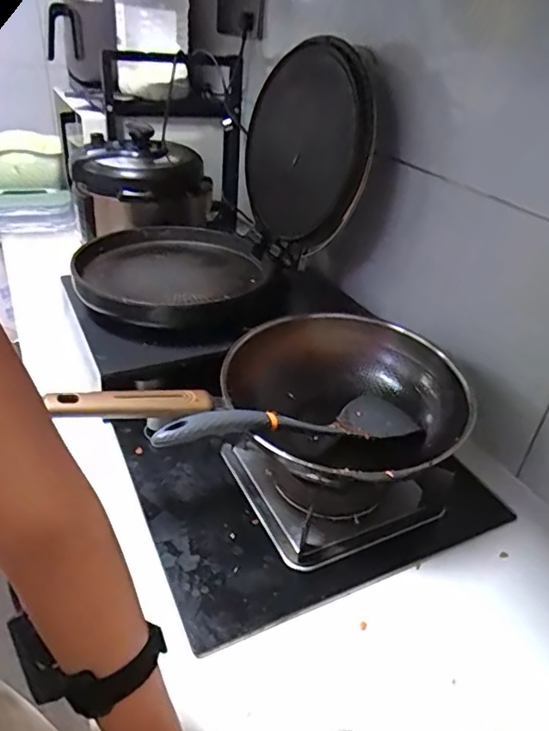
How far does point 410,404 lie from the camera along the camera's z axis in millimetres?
722

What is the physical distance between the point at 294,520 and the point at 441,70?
2.198 feet

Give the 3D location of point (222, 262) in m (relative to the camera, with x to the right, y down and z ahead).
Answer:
(-0.096, -0.190, 0.980)

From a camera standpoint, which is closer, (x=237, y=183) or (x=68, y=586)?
(x=68, y=586)

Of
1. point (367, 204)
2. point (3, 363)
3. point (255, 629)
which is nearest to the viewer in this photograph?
point (3, 363)

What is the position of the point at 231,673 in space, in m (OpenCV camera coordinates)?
(-0.042, 0.297, 0.512)

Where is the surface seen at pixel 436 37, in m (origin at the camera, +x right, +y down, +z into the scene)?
(0.228, -0.462, 0.747)

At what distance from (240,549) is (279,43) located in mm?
1004

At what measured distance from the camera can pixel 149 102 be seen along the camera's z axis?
4.033ft

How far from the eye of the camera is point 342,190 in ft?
2.790

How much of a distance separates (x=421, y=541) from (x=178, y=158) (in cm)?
91.9

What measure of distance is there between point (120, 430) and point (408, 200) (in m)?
0.610

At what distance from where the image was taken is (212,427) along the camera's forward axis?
0.550m

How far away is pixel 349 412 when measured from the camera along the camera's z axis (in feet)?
2.397

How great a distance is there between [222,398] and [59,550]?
0.308m

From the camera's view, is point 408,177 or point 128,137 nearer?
point 408,177

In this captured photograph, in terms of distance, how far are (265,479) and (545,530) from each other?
0.367m

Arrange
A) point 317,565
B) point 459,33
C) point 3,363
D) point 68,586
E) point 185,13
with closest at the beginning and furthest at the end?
point 3,363 → point 68,586 → point 317,565 → point 459,33 → point 185,13

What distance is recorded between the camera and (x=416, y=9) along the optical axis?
761 mm

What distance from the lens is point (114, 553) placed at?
36.7 cm

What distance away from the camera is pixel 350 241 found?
1.098 m

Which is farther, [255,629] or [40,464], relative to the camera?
[255,629]

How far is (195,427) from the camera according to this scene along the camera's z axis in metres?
0.541
